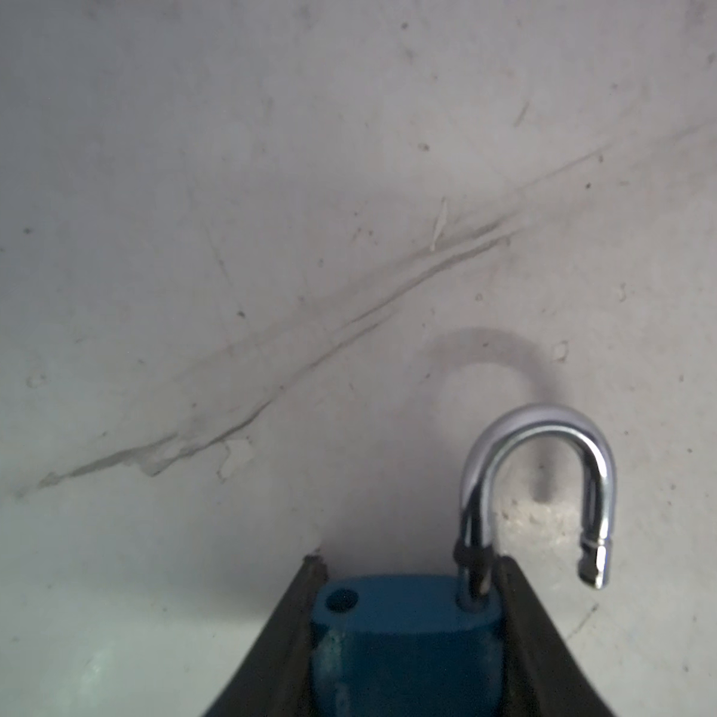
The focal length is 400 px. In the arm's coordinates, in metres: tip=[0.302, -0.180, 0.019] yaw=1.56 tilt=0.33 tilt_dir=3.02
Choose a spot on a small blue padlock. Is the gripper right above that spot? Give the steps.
Small blue padlock: pixel (407, 655)
Spot straight below the gripper: (408, 586)
Gap right in the picture ≈ -0.001 m
Gap up in the picture ≈ 0.005 m (as if seen from straight overhead; perspective puts the point's pixel below the landing spot)
Picture right, in the arm's axes = (cos(yaw), sin(yaw)) = (cos(1.56), sin(1.56)) = (0.011, 1.000)
Picture up, in the arm's axes = (-sin(yaw), cos(yaw)) = (-1.000, 0.011)
Move = gap right * picture right + gap up * picture up = -0.001 * (0.011, 1.000) + 0.005 * (-1.000, 0.011) = (-0.005, -0.001) m
Target = tip + move = (0.302, -0.180) + (-0.005, -0.001) = (0.297, -0.181) m
Length of the move = sqrt((-0.005)^2 + (-0.001)^2) = 0.005 m
Lined up (within 0.02 m)? 0.005 < 0.02, so yes
